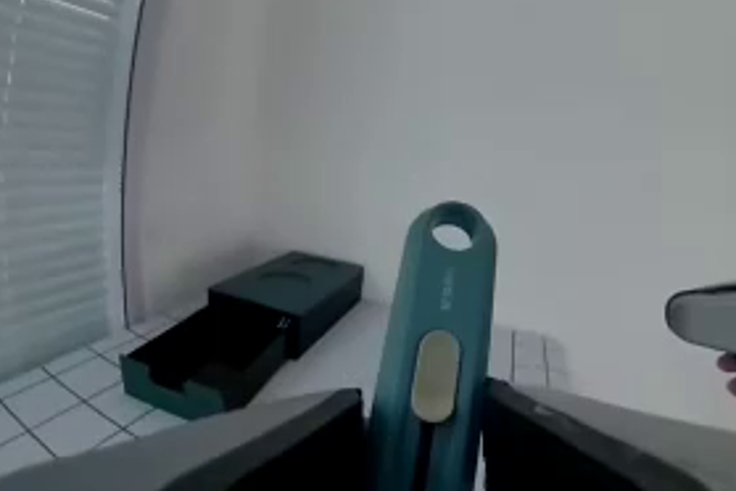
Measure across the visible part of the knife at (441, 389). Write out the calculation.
Real size ≈ 2.6 cm
Opposite edges: (379, 383), (482, 393)
Size in pixels = √((482 - 379)² + (393 - 383)²) = 103 px
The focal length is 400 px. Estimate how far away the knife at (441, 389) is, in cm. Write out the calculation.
Distance = focal length · real size / size in pixels = 400 · 2.6 / 103 = 10.1 cm
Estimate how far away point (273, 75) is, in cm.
70.6
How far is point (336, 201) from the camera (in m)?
0.699
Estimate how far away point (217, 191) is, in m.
0.629
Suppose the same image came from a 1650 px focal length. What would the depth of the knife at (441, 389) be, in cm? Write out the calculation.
Distance = focal length · real size / size in pixels = 1650 · 2.6 / 103 = 41.7 cm
